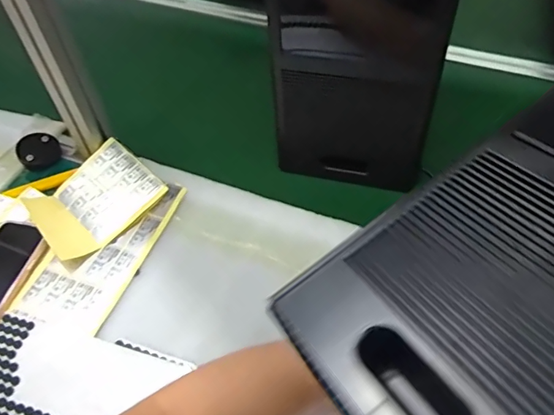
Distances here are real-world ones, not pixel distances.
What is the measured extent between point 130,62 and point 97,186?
42.8 cm

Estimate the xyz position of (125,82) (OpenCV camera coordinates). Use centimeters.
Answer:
(-31.2, -25.8, 99.9)

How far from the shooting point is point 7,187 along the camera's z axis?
0.70 m

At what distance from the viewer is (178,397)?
397mm

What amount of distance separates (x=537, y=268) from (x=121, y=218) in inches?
19.94

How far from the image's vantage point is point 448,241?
281 mm

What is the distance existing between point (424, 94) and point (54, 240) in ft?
1.60

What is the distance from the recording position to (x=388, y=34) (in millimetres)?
536

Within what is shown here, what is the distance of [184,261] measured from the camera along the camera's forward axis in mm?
593

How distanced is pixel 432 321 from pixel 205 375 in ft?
0.73

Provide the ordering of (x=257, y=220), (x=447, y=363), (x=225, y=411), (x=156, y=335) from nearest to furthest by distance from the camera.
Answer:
(x=447, y=363)
(x=225, y=411)
(x=156, y=335)
(x=257, y=220)

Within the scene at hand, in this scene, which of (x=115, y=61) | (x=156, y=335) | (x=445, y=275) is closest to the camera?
(x=445, y=275)

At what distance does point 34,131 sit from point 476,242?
0.69m

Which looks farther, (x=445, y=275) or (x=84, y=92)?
(x=84, y=92)

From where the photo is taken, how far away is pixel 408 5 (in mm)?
513

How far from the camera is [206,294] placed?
57.9 centimetres

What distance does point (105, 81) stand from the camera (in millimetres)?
983

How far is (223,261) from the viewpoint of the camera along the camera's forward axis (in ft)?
1.96

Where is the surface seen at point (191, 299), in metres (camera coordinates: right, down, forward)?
(-0.102, 0.110, 0.576)

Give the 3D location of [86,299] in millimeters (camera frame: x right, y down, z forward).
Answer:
(-225, 108, 571)

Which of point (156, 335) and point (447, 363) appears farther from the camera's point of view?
point (156, 335)

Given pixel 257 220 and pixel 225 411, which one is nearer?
pixel 225 411

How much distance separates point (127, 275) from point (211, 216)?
125 millimetres
